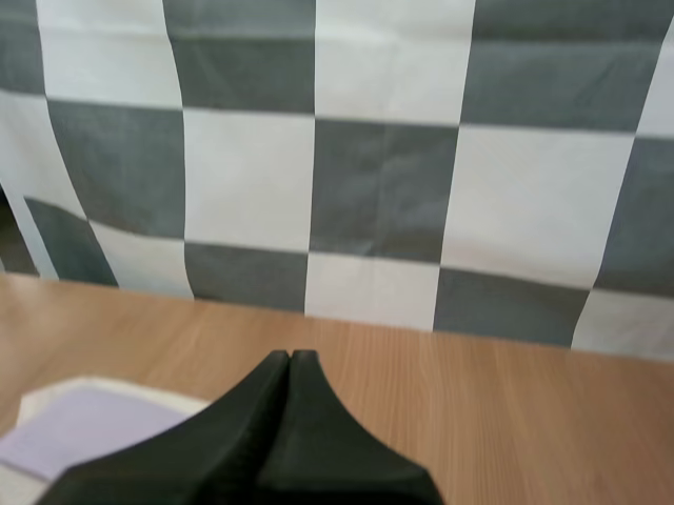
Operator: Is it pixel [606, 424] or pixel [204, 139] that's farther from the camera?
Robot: Pixel [204, 139]
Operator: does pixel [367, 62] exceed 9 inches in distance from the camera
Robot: Yep
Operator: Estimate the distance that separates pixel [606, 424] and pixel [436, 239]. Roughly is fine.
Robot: 9 inches
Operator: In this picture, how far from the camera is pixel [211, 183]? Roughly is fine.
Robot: 19 inches
